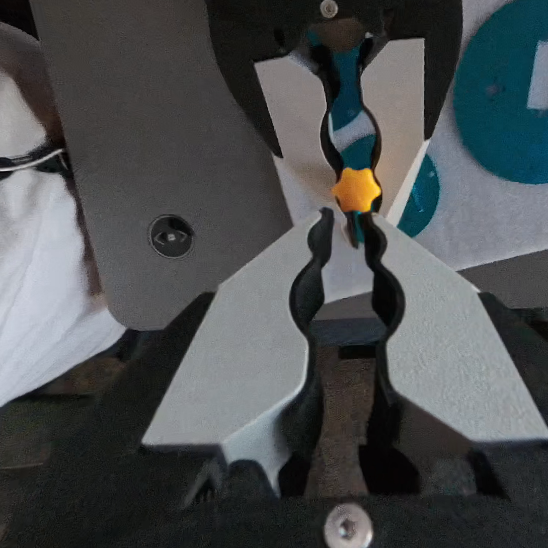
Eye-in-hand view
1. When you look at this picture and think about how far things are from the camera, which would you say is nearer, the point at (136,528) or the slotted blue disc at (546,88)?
point at (136,528)
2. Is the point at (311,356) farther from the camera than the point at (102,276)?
no
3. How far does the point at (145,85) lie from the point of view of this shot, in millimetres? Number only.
296
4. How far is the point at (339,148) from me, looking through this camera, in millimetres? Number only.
276
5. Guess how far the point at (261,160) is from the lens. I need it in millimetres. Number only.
294
